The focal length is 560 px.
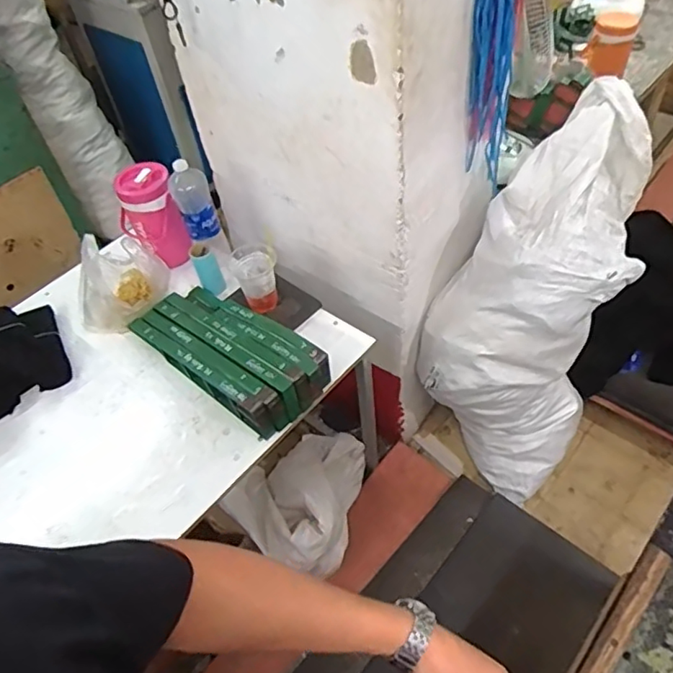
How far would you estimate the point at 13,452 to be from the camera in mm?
1206

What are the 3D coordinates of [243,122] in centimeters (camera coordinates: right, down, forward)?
(-22.2, -50.9, 134.2)

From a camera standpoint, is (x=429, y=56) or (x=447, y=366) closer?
(x=429, y=56)

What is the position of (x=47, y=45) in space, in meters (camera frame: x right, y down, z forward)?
(-1.086, -1.091, 2.121)

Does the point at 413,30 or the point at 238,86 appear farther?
the point at 238,86

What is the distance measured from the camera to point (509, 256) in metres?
1.29

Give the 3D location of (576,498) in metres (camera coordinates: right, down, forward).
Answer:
(0.751, 0.506, 1.766)

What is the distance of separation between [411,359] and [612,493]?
0.78 metres

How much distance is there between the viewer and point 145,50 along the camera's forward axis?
232.8 centimetres

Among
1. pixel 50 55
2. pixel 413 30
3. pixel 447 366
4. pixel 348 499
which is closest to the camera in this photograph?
pixel 413 30

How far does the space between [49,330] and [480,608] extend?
131.1cm

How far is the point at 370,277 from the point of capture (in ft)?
4.60

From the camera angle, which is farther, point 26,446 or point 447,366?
point 447,366

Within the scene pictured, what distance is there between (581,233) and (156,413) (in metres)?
1.01

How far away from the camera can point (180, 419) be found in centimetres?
122.2

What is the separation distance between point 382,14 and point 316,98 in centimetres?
24.3

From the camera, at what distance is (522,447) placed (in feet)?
5.63

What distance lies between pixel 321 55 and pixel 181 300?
0.66m

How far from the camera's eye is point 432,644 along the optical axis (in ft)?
1.69

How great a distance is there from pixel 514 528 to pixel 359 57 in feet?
4.52

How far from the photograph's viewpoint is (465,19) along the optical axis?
3.447ft

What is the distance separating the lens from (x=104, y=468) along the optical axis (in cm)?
117.8

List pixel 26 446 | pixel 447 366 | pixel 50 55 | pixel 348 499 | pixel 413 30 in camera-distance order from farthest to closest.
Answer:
pixel 50 55 > pixel 348 499 > pixel 447 366 > pixel 26 446 > pixel 413 30
